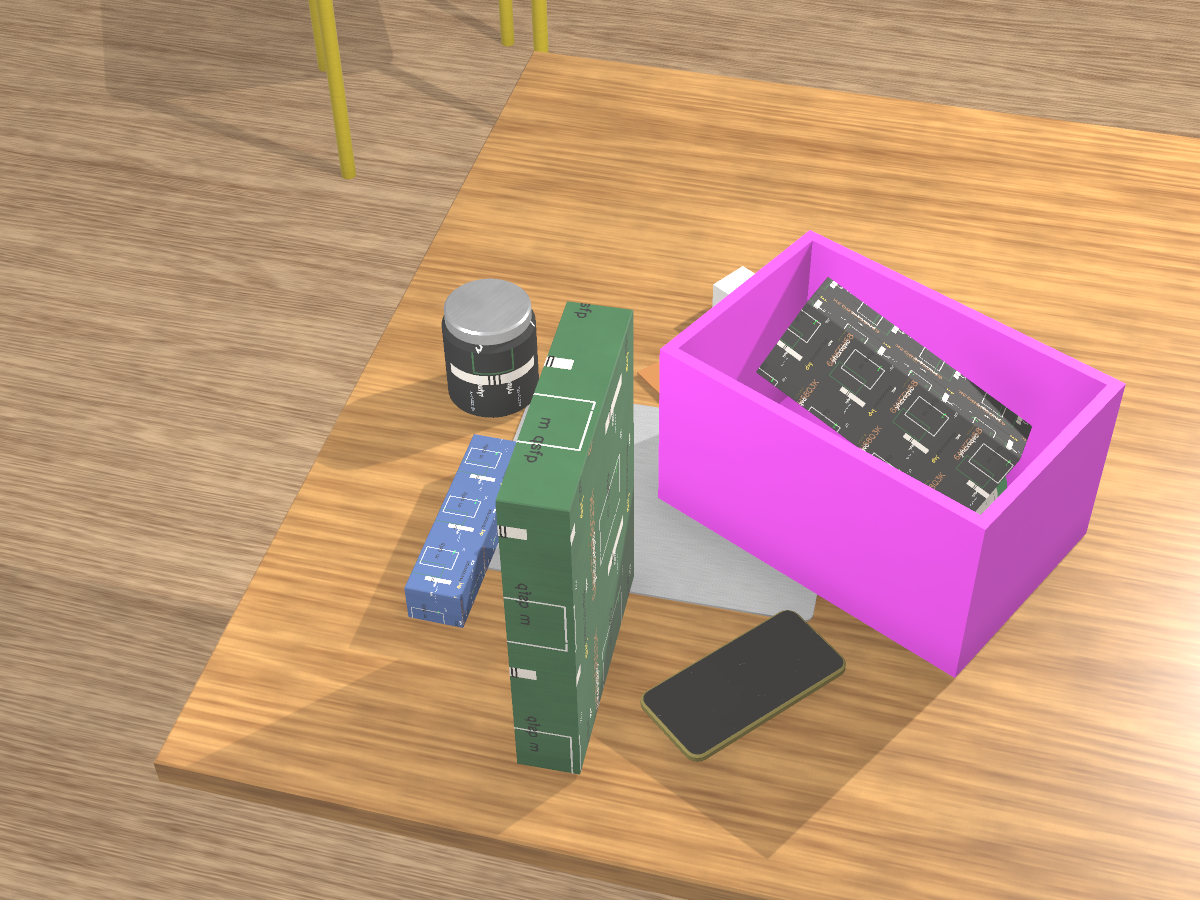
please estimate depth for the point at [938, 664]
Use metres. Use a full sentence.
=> The point at [938, 664] lies at roughly 1.37 m from the camera.
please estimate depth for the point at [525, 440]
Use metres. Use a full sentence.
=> The distance from the camera to the point at [525, 440] is 1.15 m.
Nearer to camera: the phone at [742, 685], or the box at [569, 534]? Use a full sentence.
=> Measured from the camera, the closer of the phone at [742, 685] and the box at [569, 534] is the box.
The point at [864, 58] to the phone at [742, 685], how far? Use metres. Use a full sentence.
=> Measured point to point, the point at [864, 58] and the phone at [742, 685] are 2.47 m apart.
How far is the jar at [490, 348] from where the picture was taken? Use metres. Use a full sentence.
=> Along the camera's viewing axis, the jar at [490, 348] is 1.52 m out.
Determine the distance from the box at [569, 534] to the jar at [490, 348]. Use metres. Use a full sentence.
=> distance from the box at [569, 534] to the jar at [490, 348] is roughly 0.43 m
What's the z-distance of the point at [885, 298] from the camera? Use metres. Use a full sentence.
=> The depth of the point at [885, 298] is 1.47 m.
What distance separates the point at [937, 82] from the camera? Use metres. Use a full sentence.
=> The distance between the lens and the point at [937, 82] is 3.52 m.
